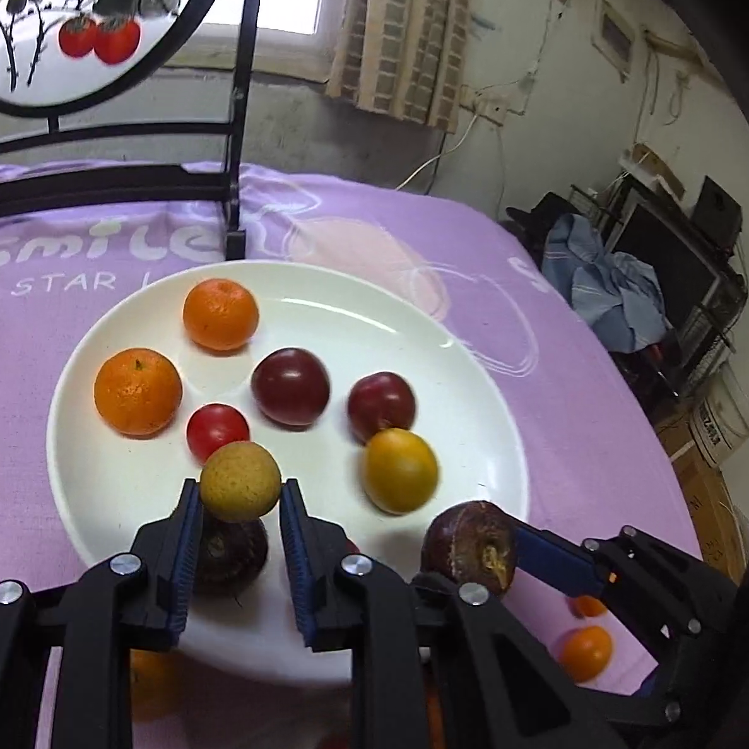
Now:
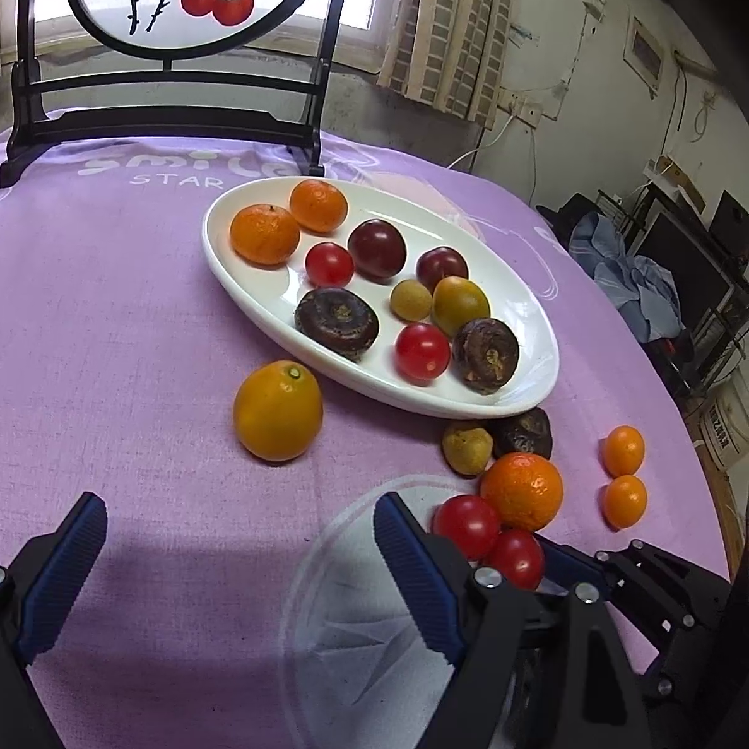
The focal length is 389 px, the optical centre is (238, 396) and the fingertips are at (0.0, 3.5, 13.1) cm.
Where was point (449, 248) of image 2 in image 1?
[391, 374]
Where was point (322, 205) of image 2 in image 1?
[221, 322]
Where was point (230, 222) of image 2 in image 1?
[96, 376]
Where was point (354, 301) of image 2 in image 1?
[231, 528]
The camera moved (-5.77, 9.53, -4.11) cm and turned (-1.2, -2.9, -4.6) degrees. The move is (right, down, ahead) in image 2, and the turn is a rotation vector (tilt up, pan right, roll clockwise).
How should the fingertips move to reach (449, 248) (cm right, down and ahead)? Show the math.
In image 1: (391, 374)
Lens distortion: too large to triangulate
Estimated depth ≈ 22.6 cm
Right of the camera ≈ 14.6 cm
Down from the camera ≈ -10.2 cm
From the fingertips = (right, down, depth) − fingertips = (14.6, -10.2, 22.6) − (0.0, 3.5, 13.1) = (14.6, -13.7, 9.5) cm
Between the fingers? no
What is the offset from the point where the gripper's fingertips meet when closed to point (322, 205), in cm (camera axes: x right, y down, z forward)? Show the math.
In image 1: (221, 322)
Lens distortion: too large to triangulate
Estimated depth ≈ 26.0 cm
Right of the camera ≈ 6.2 cm
Down from the camera ≈ -14.2 cm
From the fingertips = (right, down, depth) − fingertips = (6.2, -14.2, 26.0) − (0.0, 3.5, 13.1) = (6.2, -17.7, 12.9) cm
Between the fingers? no
